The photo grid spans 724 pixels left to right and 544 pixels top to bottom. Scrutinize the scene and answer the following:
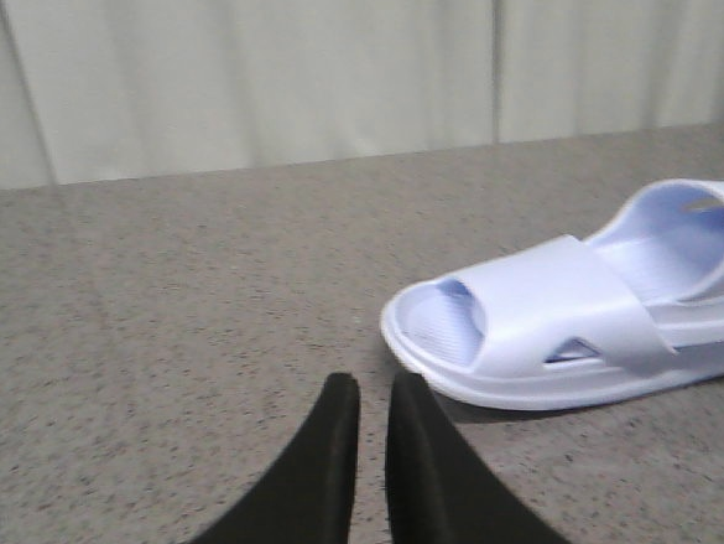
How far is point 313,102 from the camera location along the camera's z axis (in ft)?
1.909

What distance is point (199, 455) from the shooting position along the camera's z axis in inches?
11.85

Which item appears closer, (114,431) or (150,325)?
(114,431)

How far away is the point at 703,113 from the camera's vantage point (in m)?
0.666

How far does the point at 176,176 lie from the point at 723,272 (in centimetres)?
47.0

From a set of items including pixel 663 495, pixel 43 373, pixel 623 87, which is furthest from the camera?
pixel 623 87

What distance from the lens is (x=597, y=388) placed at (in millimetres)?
309

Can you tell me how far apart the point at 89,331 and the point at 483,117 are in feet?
1.380

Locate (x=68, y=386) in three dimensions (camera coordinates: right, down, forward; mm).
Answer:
(-161, 62, 346)

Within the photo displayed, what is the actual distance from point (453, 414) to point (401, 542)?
22.9cm

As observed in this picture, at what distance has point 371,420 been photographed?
31.5 centimetres

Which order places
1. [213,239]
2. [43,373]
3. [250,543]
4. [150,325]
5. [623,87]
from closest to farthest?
[250,543], [43,373], [150,325], [213,239], [623,87]

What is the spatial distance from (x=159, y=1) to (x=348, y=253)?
0.272m

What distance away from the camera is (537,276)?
31.8 centimetres

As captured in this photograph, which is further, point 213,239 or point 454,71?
point 454,71

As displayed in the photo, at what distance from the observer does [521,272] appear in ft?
1.069

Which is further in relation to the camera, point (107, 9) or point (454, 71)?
point (454, 71)

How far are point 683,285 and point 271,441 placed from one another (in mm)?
232

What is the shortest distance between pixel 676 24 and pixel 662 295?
42.8cm

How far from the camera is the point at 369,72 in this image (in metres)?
0.575

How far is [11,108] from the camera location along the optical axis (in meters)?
0.531

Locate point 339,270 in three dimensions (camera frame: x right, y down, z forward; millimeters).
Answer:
(-16, -1, 437)

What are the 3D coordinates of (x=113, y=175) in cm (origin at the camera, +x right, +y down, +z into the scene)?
(-23.4, -9.1, 58.0)
